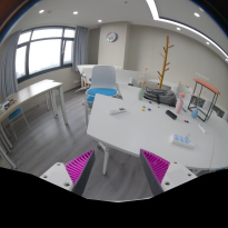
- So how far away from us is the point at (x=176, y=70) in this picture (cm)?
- 238 cm
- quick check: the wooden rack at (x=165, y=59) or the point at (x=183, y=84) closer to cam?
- the wooden rack at (x=165, y=59)
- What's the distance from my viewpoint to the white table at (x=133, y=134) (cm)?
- 63 cm
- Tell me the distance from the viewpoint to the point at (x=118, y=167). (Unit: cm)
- 122 cm
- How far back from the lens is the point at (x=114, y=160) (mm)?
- 1315 mm
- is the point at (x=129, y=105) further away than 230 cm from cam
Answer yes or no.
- no
